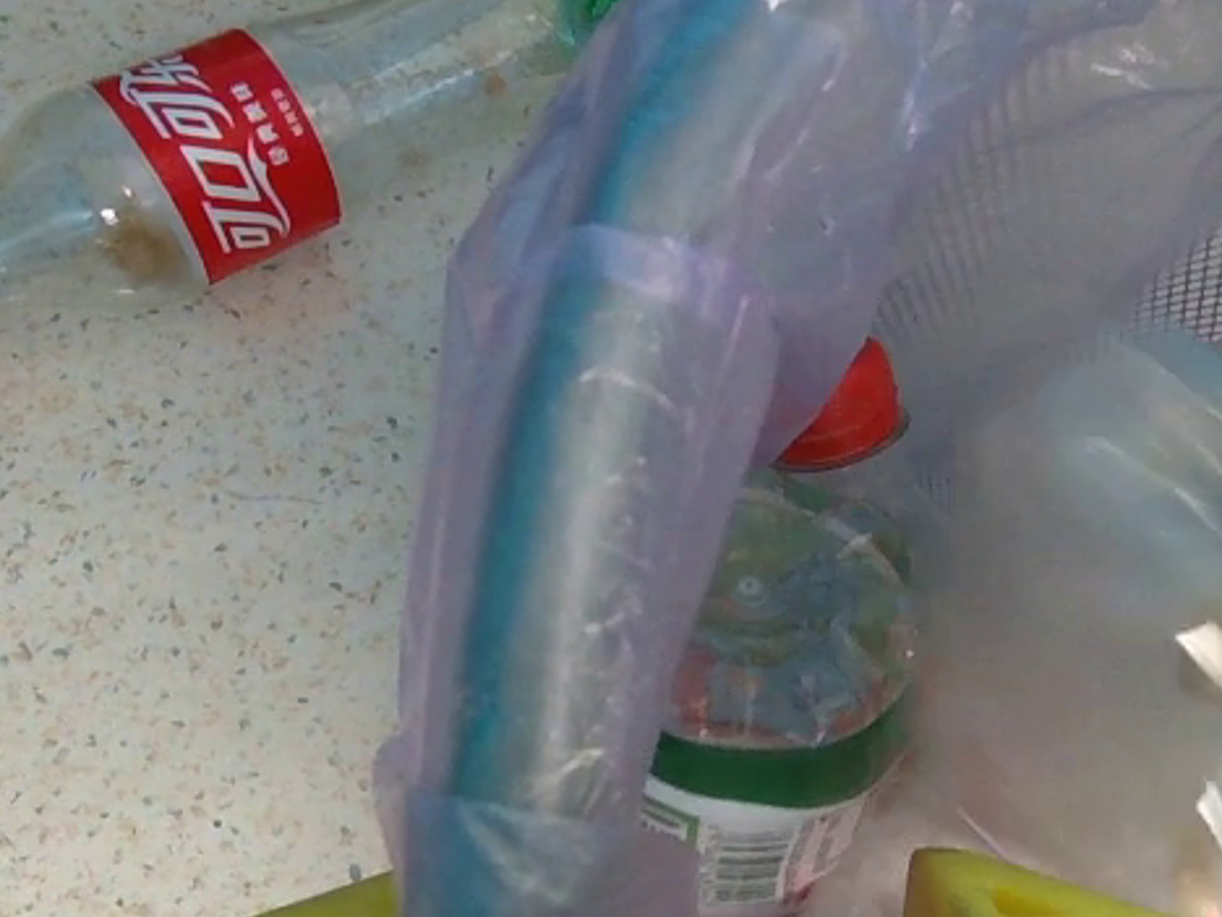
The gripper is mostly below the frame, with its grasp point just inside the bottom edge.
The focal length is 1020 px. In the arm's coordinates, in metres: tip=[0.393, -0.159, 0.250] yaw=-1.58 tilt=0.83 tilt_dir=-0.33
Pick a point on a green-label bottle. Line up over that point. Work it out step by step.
Green-label bottle: at (784, 691)
Going straight down, the gripper lands at: (469, 859)
Offset right in the image ≈ 0.025 m
Offset up in the image ≈ 0.026 m
Image right, in the arm's axes = (cos(yaw), sin(yaw)) = (cos(-1.58), sin(-1.58)) = (-0.009, -1.000)
Image up, in the arm's axes = (-sin(yaw), cos(yaw)) = (1.000, -0.009)
Move = offset right * image right + offset up * image up = 0.025 * (-0.009, -1.000) + 0.026 * (1.000, -0.009) = (0.026, -0.025) m
New position = tip + move = (0.393, -0.159) + (0.026, -0.025) = (0.419, -0.184) m
Length of the move = sqrt(0.026^2 + (-0.025)^2) = 0.036 m
Lined up before moving (within 0.02 m)? 0.036 >= 0.02, so no
